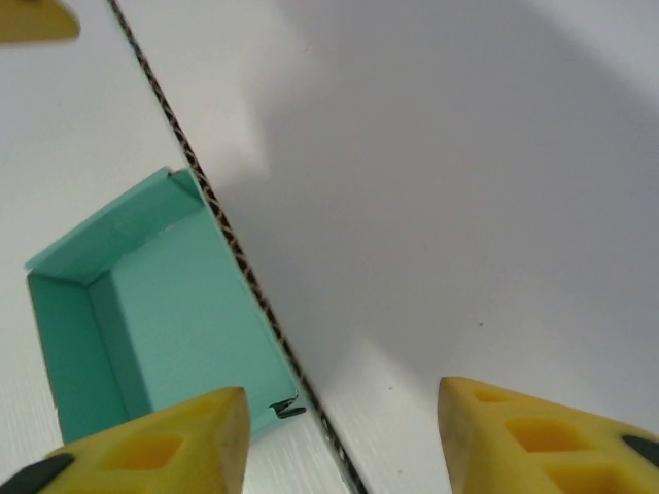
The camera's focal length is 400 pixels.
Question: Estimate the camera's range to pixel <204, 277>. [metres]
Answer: 0.249 metres

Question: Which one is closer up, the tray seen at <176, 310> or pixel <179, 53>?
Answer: The tray seen at <176, 310>

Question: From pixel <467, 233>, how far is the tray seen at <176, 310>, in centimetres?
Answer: 17.8 centimetres

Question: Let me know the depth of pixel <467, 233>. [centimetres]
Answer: 21.4 centimetres

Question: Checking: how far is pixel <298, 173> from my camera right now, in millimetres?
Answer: 253 millimetres

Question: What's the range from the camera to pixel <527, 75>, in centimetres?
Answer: 23.0 centimetres

